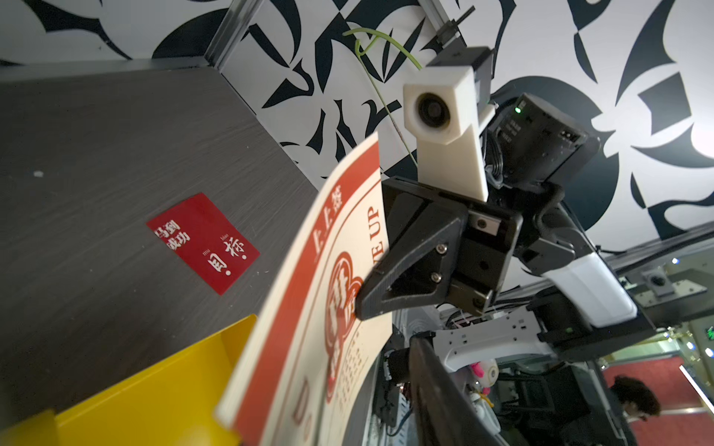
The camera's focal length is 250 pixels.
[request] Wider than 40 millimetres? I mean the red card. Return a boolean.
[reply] True
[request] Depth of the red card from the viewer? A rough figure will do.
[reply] Roughly 398 millimetres.
